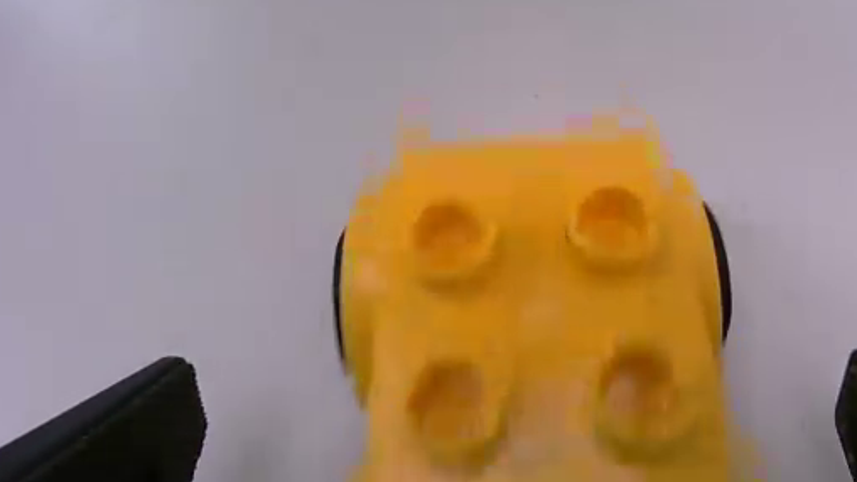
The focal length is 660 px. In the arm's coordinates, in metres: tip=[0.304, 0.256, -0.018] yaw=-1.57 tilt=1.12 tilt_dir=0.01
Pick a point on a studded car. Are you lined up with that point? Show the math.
Studded car: at (535, 327)
Spot straight below the gripper: (518, 391)
Gap right in the image ≈ 0.002 m
Gap up in the image ≈ -0.003 m
Image right, in the arm's axes = (cos(yaw), sin(yaw)) = (cos(-1.57), sin(-1.57)) = (0.001, -1.000)
Image up, in the arm's axes = (-sin(yaw), cos(yaw)) = (1.000, 0.001)
Move = gap right × image right + gap up × image up = 0.002 × (0.001, -1.000) + (-0.003) × (1.000, 0.001) = (-0.003, -0.002) m
Goal = tip + move = (0.304, 0.256) + (-0.003, -0.002) = (0.301, 0.254) m
Length of the move = √((-0.003)² + (-0.002)²) = 0.004 m
Lined up (within 0.02 m)? 0.004 < 0.02, so yes
